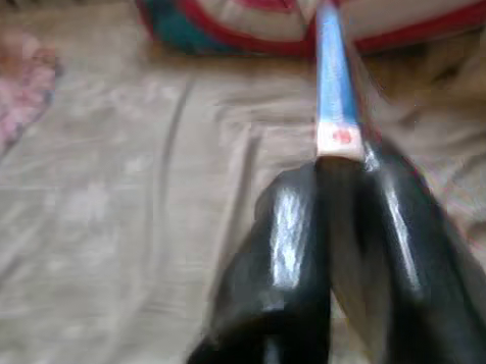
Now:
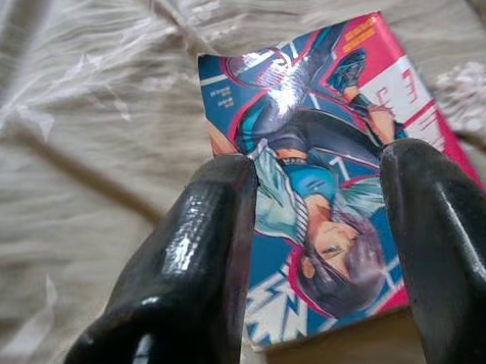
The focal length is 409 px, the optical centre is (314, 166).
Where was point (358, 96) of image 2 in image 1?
out of view
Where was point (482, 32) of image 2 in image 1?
out of view
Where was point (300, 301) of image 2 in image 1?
out of view
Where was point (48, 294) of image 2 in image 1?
out of view
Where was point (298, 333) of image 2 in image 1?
out of view
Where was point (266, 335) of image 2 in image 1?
out of view
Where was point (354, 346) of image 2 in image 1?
out of view
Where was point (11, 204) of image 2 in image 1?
out of view
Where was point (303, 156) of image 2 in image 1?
out of view
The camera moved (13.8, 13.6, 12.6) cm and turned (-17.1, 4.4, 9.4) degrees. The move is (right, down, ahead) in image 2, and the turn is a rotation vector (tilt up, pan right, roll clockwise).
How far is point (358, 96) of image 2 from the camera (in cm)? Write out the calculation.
Same point in image 1: out of view, so can't triangulate
Depth ≈ 27.5 cm
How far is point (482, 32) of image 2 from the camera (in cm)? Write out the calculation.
Same point in image 1: out of view, so can't triangulate
Depth ≈ 28.6 cm
